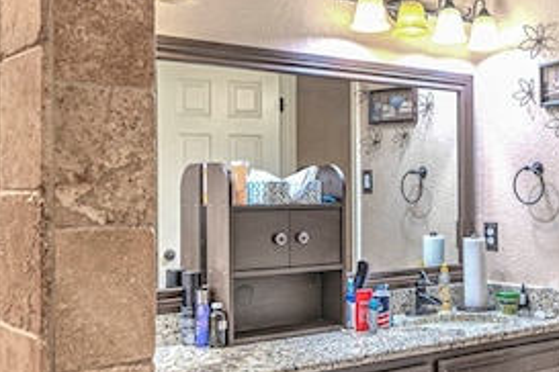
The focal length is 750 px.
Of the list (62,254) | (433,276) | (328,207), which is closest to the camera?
(62,254)

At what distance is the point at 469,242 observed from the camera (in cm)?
332

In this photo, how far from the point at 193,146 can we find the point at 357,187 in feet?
2.59

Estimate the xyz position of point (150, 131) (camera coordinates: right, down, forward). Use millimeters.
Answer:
(-147, -60, 871)

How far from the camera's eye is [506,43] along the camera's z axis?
344 centimetres

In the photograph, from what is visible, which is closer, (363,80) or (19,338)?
(19,338)

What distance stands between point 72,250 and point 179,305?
6.00 ft

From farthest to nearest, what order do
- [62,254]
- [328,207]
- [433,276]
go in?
[433,276]
[328,207]
[62,254]

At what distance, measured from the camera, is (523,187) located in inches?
131

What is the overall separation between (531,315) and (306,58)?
146cm

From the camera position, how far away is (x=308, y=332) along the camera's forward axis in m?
2.71

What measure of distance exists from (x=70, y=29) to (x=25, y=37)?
56 millimetres

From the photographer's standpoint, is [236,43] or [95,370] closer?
[95,370]

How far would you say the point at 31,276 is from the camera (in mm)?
794

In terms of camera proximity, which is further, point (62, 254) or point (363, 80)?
point (363, 80)

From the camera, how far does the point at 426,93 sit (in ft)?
11.2

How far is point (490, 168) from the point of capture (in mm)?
3472

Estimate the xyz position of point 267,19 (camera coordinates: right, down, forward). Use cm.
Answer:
(-5, -62, 291)

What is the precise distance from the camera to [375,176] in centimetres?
323

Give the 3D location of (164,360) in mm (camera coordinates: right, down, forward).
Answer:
(-358, 546, 2278)

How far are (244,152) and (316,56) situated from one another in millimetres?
530

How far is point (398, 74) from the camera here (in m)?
3.29

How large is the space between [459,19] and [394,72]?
14.7 inches
